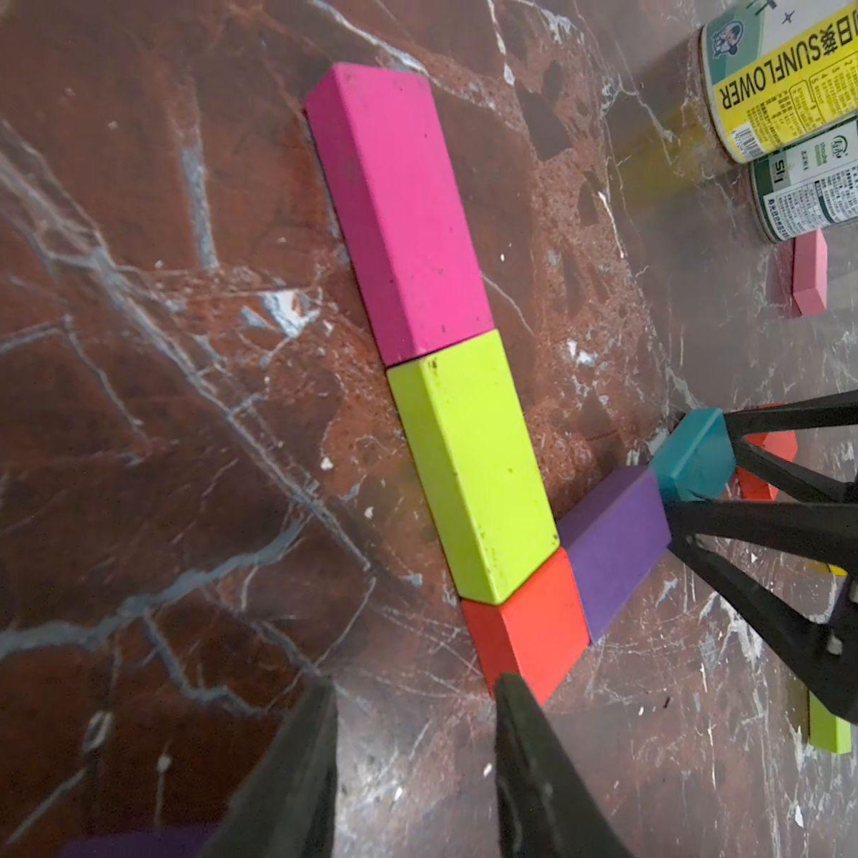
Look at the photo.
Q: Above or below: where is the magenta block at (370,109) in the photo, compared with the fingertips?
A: Above.
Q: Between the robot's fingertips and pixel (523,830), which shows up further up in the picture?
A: The robot's fingertips.
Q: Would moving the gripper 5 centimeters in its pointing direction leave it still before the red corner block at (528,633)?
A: Nope.
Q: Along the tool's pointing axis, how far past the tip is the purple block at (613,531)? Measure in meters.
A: 0.060 meters.
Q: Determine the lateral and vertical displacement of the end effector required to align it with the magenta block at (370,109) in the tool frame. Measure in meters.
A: Left by 0.010 meters / up by 0.099 meters.
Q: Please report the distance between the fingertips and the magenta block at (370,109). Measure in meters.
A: 0.117 meters.
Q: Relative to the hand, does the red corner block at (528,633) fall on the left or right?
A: Right.
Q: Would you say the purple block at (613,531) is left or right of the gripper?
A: Right.
